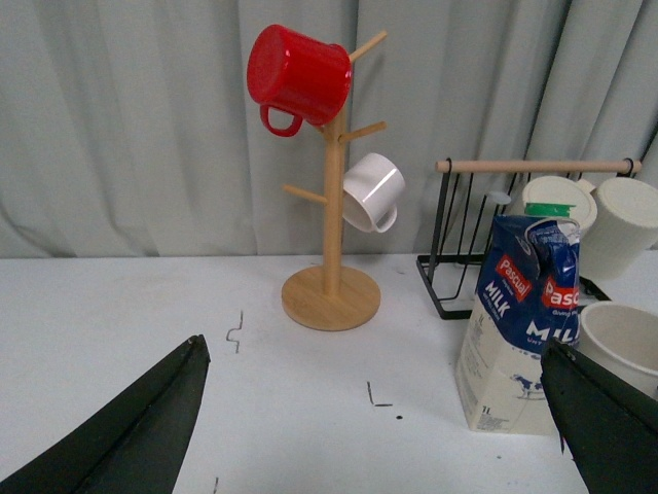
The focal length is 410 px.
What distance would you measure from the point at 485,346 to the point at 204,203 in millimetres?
394

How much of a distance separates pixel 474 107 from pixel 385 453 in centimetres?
40.2

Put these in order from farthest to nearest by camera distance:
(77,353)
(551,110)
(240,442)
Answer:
(551,110) → (77,353) → (240,442)

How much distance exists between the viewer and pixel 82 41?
436mm

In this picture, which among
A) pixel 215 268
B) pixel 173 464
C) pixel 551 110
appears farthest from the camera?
pixel 215 268

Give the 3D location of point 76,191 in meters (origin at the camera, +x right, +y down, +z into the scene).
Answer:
(-0.329, -0.080, 0.532)

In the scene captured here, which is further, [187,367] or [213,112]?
[213,112]

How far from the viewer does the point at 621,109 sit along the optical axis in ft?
1.636

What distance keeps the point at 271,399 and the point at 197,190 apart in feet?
0.959

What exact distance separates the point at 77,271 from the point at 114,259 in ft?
0.165

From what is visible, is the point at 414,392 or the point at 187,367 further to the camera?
the point at 414,392

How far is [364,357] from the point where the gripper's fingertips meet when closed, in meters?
0.356

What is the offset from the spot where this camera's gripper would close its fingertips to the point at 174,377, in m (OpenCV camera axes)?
(-0.040, 0.003, -0.020)

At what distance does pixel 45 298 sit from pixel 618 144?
2.524ft

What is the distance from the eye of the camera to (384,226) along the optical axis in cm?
51.5

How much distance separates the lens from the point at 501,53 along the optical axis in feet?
1.506

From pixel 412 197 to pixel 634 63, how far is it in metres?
0.290

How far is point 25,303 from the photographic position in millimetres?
519

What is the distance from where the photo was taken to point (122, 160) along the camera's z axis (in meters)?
0.516

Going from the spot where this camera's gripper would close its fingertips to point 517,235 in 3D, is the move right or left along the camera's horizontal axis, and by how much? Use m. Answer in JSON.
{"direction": "right", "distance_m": 0.128}

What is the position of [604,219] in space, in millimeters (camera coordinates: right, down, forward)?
(289, -35, 427)

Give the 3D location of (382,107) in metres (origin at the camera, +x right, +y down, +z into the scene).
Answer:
(0.063, -0.170, 0.477)

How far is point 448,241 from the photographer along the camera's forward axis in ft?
1.965

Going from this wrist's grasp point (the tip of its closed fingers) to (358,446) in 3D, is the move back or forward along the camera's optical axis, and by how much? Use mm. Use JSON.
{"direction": "forward", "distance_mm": 252}

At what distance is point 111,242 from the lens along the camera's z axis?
59.0 centimetres

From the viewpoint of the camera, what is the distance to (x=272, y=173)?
1.699 feet

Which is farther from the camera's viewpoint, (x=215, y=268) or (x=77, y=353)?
(x=215, y=268)
